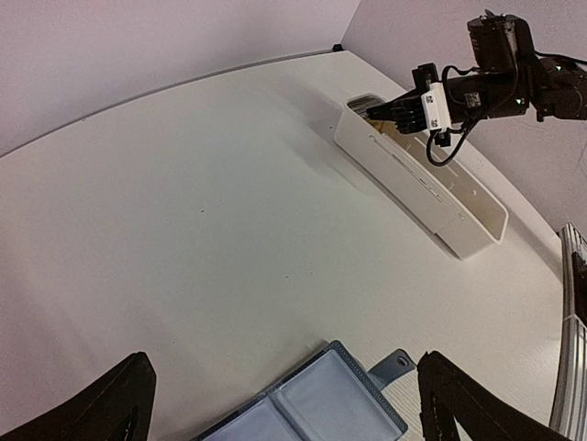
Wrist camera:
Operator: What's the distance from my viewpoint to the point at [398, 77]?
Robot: 67.7 centimetres
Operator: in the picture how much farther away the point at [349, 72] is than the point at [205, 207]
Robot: 31.3 centimetres
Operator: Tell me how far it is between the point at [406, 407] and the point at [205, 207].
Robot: 26.8 centimetres
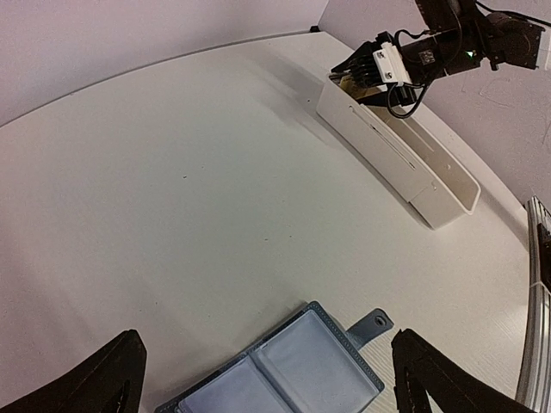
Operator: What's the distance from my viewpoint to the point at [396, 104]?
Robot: 34.5 centimetres
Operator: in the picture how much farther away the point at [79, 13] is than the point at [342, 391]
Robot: 4.4 centimetres
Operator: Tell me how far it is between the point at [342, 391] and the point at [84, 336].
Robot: 20.9 centimetres
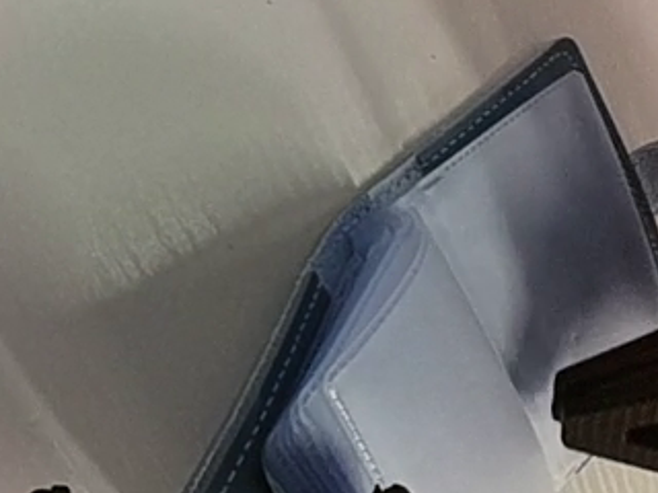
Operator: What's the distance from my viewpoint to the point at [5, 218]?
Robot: 11.5 centimetres
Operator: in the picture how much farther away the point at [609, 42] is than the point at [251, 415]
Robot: 4.2 centimetres
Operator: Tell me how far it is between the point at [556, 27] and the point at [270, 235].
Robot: 9.5 centimetres
